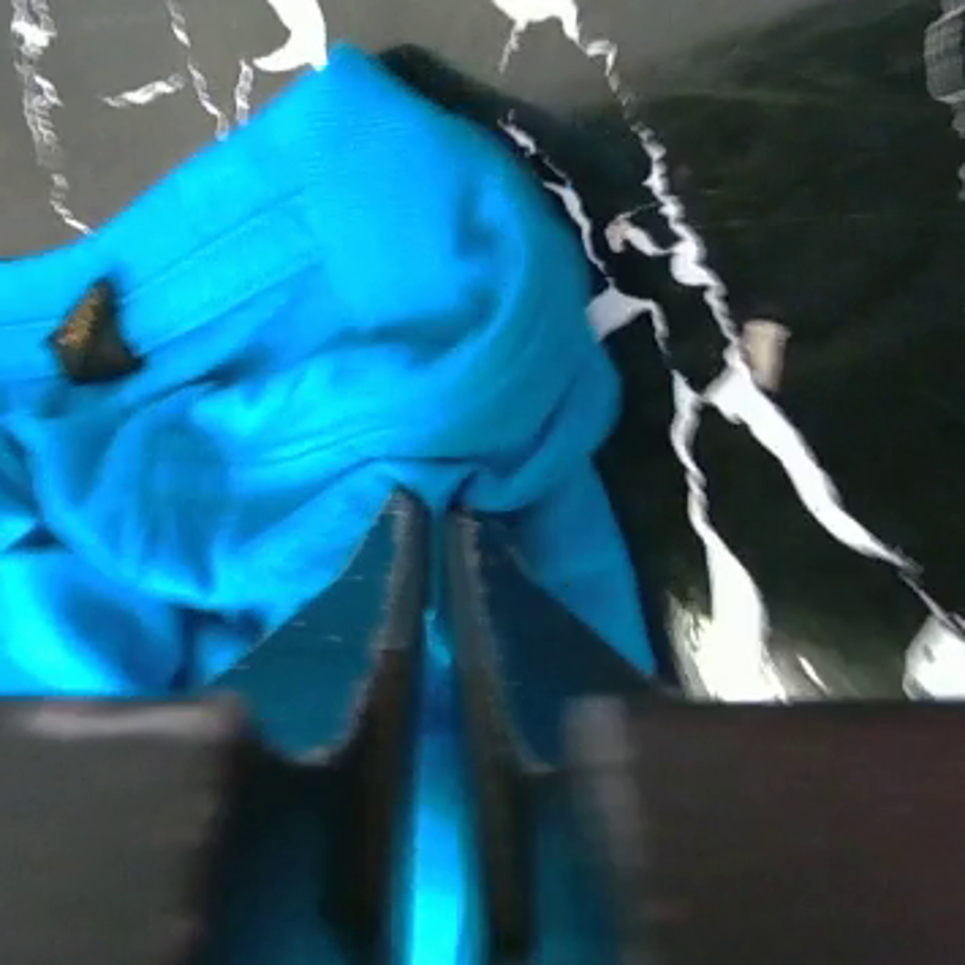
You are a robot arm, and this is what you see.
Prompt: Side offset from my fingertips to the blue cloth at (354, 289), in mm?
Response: 10 mm to the left.

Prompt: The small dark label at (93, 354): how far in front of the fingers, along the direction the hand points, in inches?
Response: 1.2 in.

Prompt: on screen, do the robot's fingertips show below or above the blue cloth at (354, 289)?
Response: Below.

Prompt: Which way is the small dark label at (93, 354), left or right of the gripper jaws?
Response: Left.

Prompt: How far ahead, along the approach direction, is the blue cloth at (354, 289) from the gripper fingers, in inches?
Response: 0.8 in.

